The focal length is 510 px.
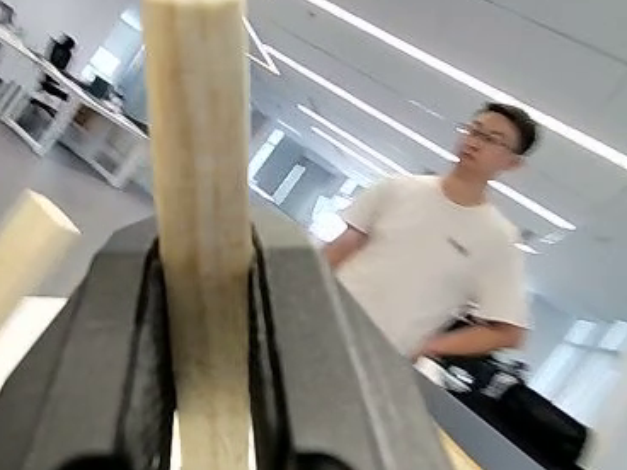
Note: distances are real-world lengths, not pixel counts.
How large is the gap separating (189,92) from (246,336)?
0.037m

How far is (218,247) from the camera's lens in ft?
0.231

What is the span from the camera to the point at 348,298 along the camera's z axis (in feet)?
0.233

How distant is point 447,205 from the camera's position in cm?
148.3

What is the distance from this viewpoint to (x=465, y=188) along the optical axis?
1.483 m

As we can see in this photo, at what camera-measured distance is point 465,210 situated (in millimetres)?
1476

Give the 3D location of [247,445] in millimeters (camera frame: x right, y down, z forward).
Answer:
(-11, 35, 88)

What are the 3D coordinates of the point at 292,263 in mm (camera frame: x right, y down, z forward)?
(-3, 4, 74)

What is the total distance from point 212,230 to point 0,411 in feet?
0.108

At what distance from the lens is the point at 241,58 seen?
0.065 m

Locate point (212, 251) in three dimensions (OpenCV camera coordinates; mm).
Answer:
(-14, 2, 71)

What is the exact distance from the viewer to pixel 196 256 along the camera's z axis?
7.1 cm

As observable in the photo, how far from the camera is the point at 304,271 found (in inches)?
2.89

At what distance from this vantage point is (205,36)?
2.38 inches
